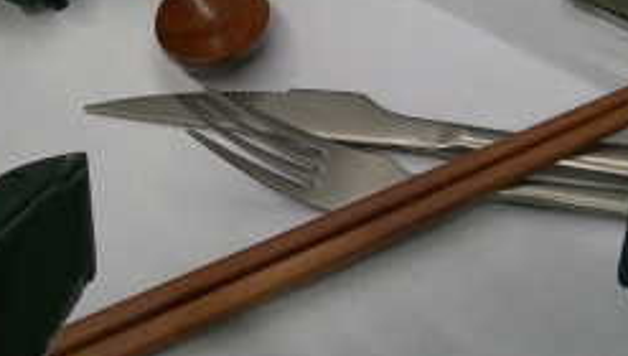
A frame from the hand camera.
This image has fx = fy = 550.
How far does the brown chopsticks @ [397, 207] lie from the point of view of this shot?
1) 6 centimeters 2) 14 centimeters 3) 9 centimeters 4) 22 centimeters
2) 14 centimeters
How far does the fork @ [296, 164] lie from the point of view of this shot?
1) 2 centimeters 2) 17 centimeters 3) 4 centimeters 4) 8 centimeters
2) 17 centimeters
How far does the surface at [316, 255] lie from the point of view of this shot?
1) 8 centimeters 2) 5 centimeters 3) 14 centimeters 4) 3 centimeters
3) 14 centimeters
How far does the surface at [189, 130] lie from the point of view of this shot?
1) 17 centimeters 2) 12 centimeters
1) 17 centimeters
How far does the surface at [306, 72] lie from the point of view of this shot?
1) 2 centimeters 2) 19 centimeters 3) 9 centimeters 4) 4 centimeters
2) 19 centimeters
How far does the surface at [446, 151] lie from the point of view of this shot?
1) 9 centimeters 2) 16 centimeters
2) 16 centimeters
